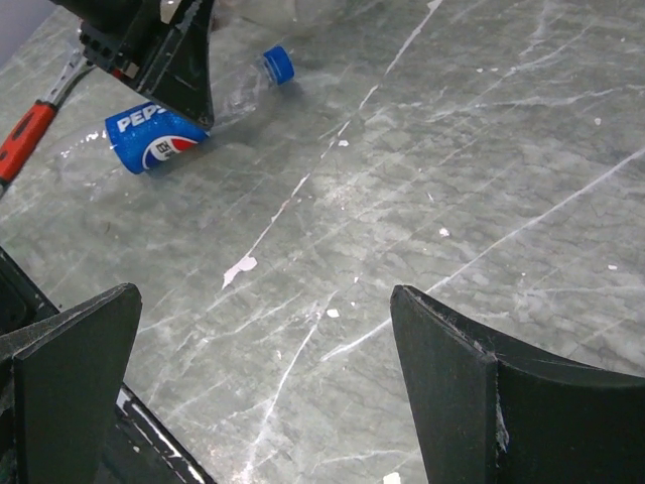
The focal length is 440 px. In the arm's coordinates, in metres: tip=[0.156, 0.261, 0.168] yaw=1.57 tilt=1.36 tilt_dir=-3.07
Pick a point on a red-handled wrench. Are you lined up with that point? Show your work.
Red-handled wrench: at (11, 156)
Where the gripper would land if it went straight down: (357, 375)
Offset right in the picture: about -0.356 m
Offset up in the picture: about 0.247 m
Picture right, in the arm's axes = (cos(yaw), sin(yaw)) = (cos(1.57), sin(1.57)) = (0.001, 1.000)
Picture up, in the arm's axes = (-sin(yaw), cos(yaw)) = (-1.000, 0.001)
Move = offset right * picture right + offset up * picture up = -0.356 * (0.001, 1.000) + 0.247 * (-1.000, 0.001) = (-0.247, -0.356) m
New position = tip + move = (0.156, 0.261) + (-0.247, -0.356) = (-0.091, -0.095) m
Length of the move = sqrt((-0.247)^2 + (-0.356)^2) = 0.433 m
Lined up (within 0.02 m)? 0.433 >= 0.02, so no
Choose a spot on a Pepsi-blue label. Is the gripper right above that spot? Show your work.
Pepsi-blue label: at (150, 133)
Where the gripper would land if it went straight down: (357, 375)
Offset right in the picture: about -0.153 m
Offset up in the picture: about 0.202 m
Picture right, in the arm's axes = (cos(yaw), sin(yaw)) = (cos(1.57), sin(1.57)) = (0.001, 1.000)
Picture up, in the arm's axes = (-sin(yaw), cos(yaw)) = (-1.000, 0.001)
Move = offset right * picture right + offset up * picture up = -0.153 * (0.001, 1.000) + 0.202 * (-1.000, 0.001) = (-0.202, -0.153) m
New position = tip + move = (0.156, 0.261) + (-0.202, -0.153) = (-0.046, 0.108) m
Length of the move = sqrt((-0.202)^2 + (-0.153)^2) = 0.253 m
Lined up (within 0.02 m)? 0.253 >= 0.02, so no
